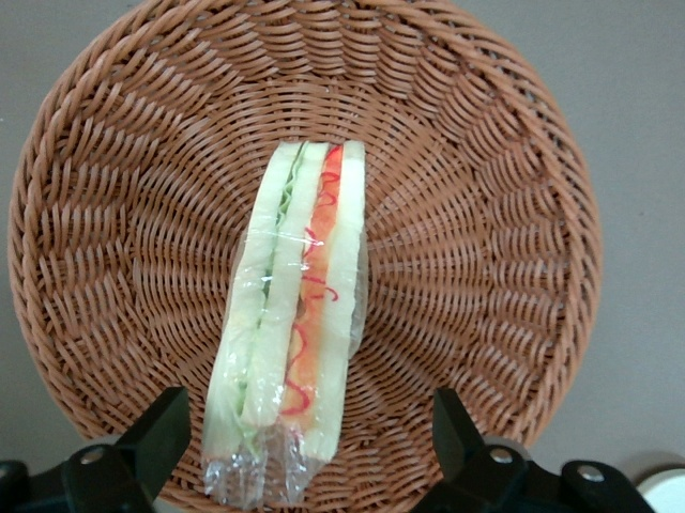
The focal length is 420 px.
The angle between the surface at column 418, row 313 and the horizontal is 3°.
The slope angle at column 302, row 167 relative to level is 49°.
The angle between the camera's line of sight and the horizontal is 79°.
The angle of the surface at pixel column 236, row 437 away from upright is 61°.
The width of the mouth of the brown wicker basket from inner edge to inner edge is 271 mm.
